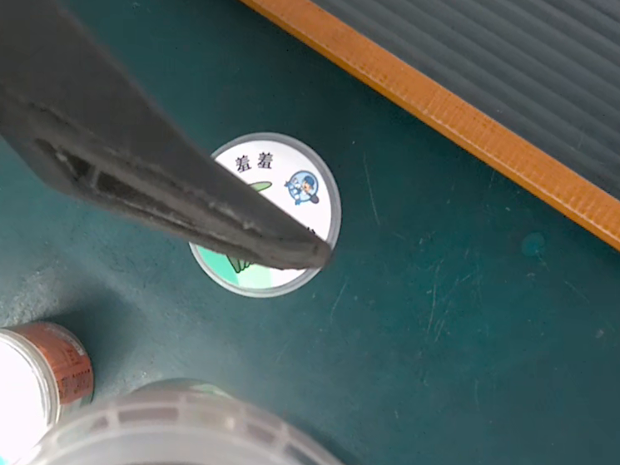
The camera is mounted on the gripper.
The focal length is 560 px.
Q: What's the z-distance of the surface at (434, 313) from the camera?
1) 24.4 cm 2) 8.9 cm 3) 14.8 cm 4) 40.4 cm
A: 4
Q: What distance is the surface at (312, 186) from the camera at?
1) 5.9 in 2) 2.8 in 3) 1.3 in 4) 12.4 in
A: 4
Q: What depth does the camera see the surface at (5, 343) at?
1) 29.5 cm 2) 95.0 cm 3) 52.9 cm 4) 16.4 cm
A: 1
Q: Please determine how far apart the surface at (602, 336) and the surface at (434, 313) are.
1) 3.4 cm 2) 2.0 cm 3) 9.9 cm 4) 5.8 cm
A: 3
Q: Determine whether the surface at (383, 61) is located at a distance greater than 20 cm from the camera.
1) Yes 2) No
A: 1
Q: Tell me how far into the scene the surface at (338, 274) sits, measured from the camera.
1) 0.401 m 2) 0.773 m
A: 1
